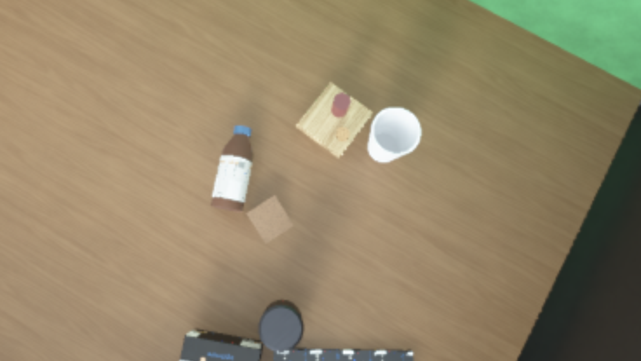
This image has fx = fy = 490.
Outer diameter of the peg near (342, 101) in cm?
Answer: 2.9
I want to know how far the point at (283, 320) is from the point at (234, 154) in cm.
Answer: 28.2
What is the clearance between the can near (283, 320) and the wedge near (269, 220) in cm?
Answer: 9.7
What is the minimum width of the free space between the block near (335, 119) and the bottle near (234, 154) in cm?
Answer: 8.1
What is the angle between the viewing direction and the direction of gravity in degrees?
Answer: 11
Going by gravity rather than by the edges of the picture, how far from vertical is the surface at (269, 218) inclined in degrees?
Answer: 63
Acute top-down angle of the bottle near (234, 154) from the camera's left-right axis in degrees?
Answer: 80
